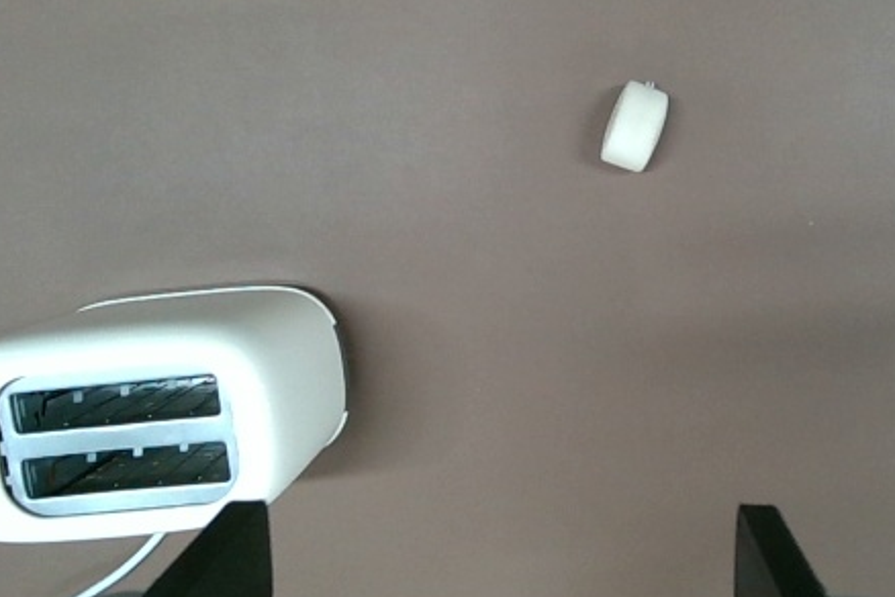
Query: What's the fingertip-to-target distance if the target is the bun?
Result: 44.9 cm.
